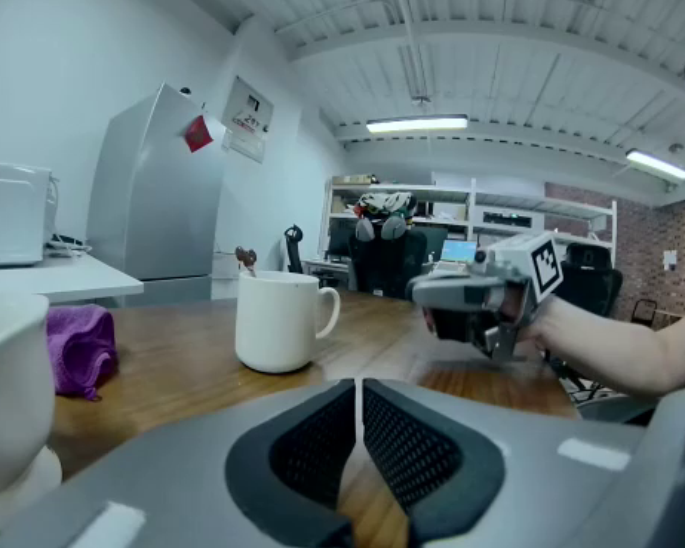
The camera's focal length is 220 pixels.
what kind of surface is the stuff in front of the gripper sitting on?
a brown wooden table
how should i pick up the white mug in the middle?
grip it by the handle or around its sides and keep it upright, since there's something sticking out of the top.
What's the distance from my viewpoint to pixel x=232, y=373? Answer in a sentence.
The camera is 0.199 meters from pixel x=232, y=373.
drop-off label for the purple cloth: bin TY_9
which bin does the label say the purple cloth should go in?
it should go in bin TY_9.
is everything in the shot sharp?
no, the hand-held device on the right looks a bit blurry, and the image is soft overall.
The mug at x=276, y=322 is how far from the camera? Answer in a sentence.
It's 0.207 meters away.
